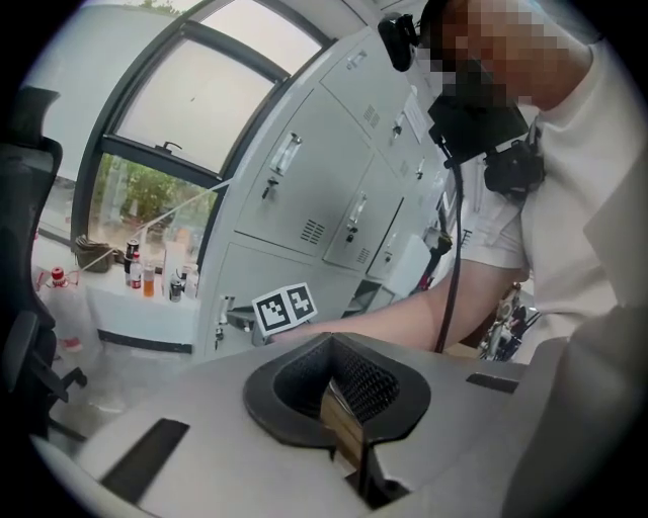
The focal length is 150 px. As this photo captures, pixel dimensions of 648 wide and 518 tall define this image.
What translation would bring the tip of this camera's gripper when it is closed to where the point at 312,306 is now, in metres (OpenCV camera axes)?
(-0.038, 0.034, 0.167)

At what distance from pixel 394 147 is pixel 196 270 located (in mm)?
1161

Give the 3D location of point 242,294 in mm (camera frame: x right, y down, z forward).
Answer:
(-243, 102, 394)

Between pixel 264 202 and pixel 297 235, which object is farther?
pixel 297 235

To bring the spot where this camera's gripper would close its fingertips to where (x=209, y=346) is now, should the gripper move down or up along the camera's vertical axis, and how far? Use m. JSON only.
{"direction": "down", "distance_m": 0.227}

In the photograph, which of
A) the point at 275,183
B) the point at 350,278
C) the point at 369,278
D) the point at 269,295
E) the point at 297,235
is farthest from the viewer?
the point at 369,278

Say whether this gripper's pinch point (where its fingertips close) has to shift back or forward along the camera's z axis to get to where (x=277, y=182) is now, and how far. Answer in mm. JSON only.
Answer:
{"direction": "forward", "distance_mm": 201}

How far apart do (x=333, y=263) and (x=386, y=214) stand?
32.8 cm

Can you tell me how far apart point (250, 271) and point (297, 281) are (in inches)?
6.24

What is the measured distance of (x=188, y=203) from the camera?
2.343ft

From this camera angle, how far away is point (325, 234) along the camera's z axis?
48.8cm

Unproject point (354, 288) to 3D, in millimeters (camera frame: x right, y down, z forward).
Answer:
(127, 144, 722)

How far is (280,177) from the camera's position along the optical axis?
0.336 m

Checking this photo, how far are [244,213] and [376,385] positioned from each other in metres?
0.378

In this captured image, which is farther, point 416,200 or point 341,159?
point 416,200

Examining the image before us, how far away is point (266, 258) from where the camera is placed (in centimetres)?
40.0

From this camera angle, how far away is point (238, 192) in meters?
0.294

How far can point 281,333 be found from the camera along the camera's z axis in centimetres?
24.7

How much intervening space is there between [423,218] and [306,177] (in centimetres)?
88.3

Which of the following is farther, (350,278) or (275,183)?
(350,278)

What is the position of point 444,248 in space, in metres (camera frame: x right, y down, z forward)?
(1.448, -0.132, 1.643)

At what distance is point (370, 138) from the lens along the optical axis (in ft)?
1.419

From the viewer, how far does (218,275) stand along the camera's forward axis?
0.335m

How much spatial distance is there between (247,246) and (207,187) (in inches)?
29.21

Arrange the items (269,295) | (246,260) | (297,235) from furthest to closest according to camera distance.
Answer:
1. (297,235)
2. (246,260)
3. (269,295)

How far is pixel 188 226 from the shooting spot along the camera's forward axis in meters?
0.761

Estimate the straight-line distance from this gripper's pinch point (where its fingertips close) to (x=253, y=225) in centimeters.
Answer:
33.0
